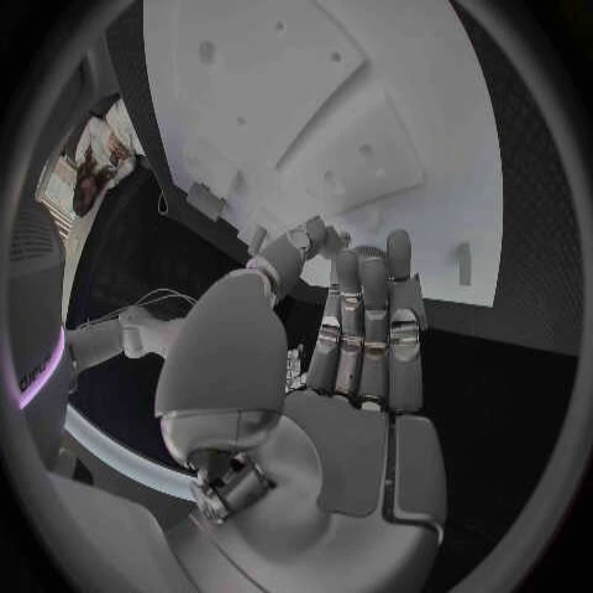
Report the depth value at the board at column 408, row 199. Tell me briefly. Depth: 10.4 centimeters.
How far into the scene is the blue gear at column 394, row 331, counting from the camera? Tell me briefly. I can't spot any blue gear.
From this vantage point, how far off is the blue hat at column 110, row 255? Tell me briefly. I can't tell, because I don't see any blue hat.
